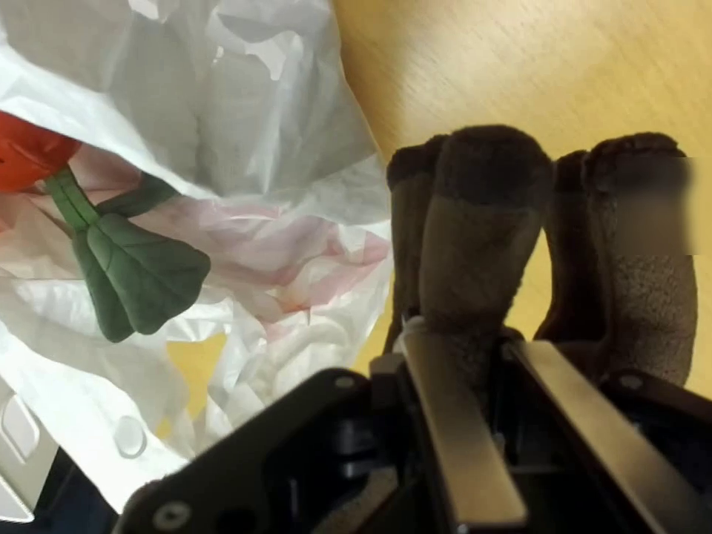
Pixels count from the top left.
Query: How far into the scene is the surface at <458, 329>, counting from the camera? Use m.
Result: It's about 0.138 m away.
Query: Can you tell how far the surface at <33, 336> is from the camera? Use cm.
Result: Estimated at 32.5 cm.
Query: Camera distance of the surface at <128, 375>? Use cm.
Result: Approximately 35.0 cm.
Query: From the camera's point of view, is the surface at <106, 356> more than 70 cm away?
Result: nope
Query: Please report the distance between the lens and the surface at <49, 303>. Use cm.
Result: Close to 33.8 cm.
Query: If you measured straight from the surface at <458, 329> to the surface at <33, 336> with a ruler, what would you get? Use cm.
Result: Just about 29.0 cm.
